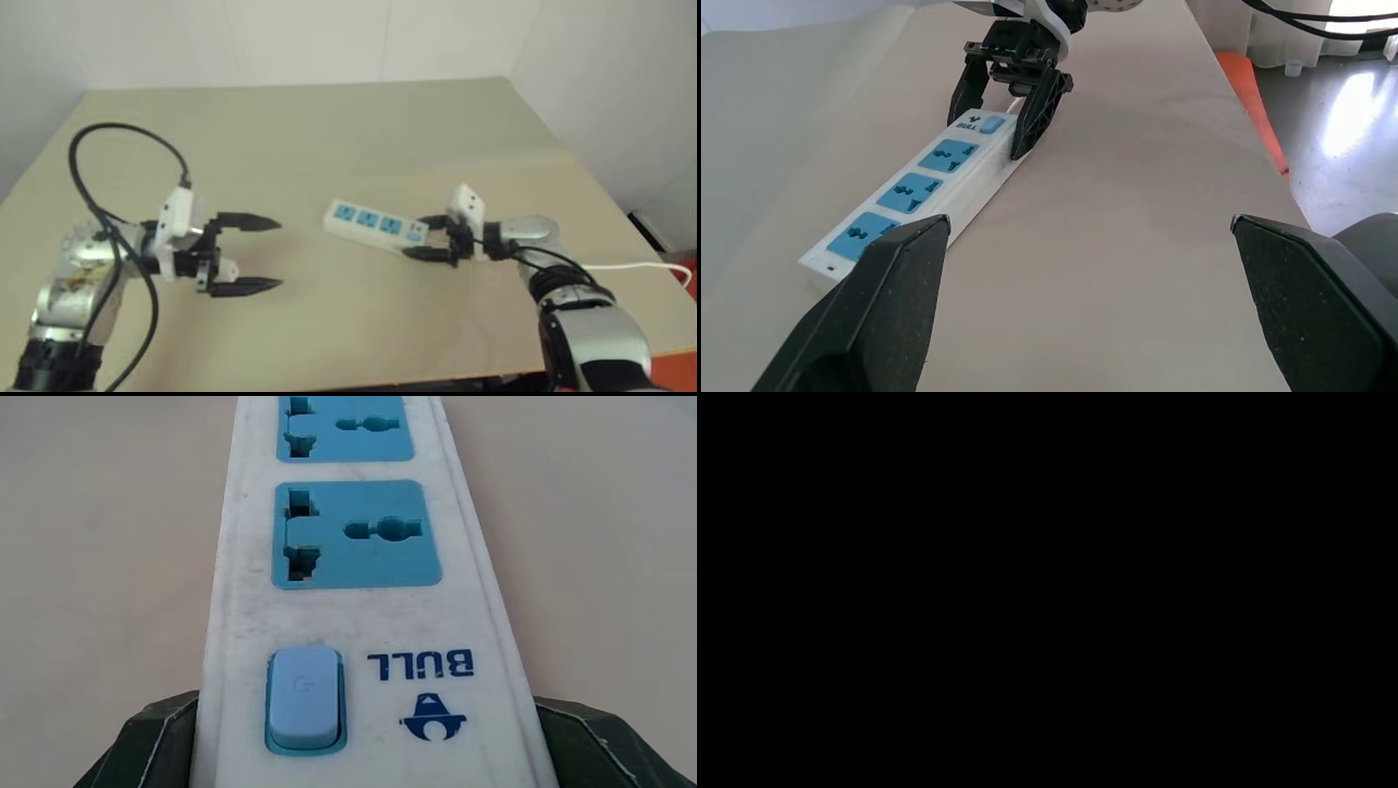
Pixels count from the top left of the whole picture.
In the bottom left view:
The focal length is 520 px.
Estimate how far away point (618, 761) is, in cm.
6.6
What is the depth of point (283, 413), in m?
0.130
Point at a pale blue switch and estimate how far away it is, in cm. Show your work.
Position in the image: (304, 696)
Endpoints: (266, 699), (343, 699)
Span in the image = 343 − 266 = 77 px
Real span ≈ 1.2 cm
Distance from the camera = focal length × real span / span in the image = 520 × 1.2 / 77 = 8.1 cm
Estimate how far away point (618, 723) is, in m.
0.073
